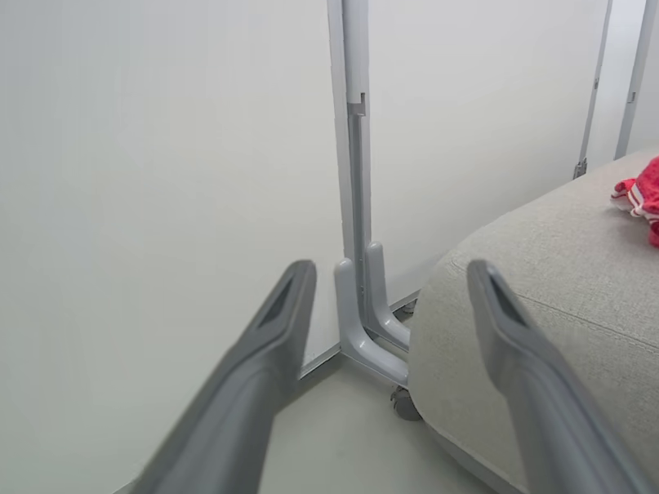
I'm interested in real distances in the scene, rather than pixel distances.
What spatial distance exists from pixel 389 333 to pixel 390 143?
355mm

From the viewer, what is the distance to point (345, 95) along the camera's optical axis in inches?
23.27

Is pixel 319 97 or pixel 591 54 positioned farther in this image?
pixel 591 54

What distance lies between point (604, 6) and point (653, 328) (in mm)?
1307

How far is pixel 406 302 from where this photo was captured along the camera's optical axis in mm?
847

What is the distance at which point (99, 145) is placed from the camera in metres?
0.420

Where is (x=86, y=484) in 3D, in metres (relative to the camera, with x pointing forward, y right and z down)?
(0.509, -0.283, 0.279)

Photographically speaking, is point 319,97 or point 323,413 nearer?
point 319,97

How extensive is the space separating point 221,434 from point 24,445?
20.40 inches

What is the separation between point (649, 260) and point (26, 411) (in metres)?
0.646

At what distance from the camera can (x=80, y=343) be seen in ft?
1.515

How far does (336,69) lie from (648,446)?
22.11 inches

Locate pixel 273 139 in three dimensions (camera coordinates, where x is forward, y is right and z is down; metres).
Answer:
(0.537, -0.071, -0.140)

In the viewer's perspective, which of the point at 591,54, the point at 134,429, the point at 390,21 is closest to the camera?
the point at 134,429

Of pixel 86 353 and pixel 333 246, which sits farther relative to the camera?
pixel 333 246

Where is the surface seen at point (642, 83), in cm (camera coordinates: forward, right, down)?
(108.1, 97.5, -52.0)

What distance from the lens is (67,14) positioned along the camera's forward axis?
0.375 metres

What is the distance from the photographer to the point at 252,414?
72mm

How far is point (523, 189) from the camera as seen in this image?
1.080 m

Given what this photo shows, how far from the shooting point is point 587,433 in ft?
0.169

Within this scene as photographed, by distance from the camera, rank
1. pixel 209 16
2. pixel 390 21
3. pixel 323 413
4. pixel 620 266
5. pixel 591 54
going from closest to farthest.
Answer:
pixel 620 266
pixel 209 16
pixel 390 21
pixel 323 413
pixel 591 54

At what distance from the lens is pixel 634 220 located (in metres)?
0.418

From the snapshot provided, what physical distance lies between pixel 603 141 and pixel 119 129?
1.426 metres
